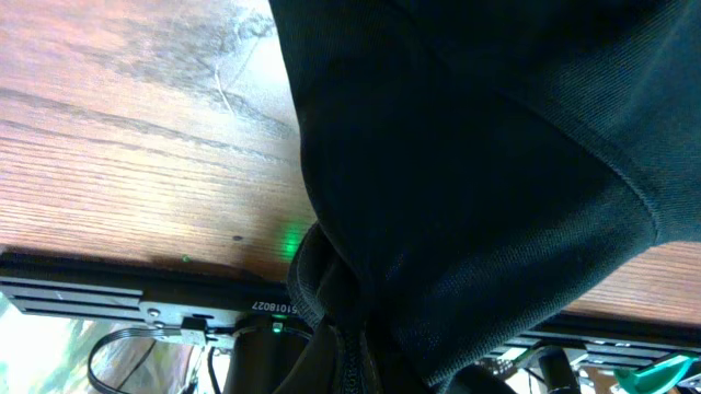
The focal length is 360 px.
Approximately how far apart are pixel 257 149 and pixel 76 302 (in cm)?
21.1

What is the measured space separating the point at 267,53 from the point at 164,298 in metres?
0.196

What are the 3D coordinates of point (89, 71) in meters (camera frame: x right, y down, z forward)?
(-0.119, -0.057, 0.158)

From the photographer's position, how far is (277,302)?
26.7cm

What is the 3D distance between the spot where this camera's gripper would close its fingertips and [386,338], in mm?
25

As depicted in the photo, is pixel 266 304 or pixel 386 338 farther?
pixel 266 304

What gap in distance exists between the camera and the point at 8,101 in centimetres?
16.9

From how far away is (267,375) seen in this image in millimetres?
255

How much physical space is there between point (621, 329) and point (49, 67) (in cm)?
44.5

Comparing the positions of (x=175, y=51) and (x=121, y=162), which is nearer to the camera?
(x=175, y=51)

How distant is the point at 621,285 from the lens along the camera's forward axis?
10.99 inches

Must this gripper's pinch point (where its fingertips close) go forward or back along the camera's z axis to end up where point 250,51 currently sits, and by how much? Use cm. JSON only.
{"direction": "forward", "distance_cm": 5.6}

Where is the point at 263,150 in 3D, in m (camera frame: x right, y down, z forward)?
(-0.048, -0.025, 0.189)

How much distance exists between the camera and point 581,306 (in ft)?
1.002

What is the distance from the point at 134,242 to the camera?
24.7cm

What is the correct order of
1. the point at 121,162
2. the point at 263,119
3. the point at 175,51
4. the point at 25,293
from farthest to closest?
the point at 25,293 > the point at 121,162 > the point at 263,119 > the point at 175,51

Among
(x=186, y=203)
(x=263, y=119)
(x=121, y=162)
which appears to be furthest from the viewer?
(x=186, y=203)

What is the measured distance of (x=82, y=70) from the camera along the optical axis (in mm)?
158

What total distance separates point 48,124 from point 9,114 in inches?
0.66

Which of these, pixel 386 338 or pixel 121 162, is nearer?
pixel 386 338

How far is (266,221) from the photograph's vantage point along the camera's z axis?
23.0 centimetres

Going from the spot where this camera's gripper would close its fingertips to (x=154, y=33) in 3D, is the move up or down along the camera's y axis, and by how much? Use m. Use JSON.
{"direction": "up", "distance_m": 0.102}

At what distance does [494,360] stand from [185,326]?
27.9 cm

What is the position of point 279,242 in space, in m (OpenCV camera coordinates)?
(-0.051, 0.031, 0.246)

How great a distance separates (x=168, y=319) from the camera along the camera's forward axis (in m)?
0.264

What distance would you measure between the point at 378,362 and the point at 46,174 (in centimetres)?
23.3

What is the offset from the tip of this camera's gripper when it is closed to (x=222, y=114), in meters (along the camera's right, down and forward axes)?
(-0.063, -0.074, 0.078)
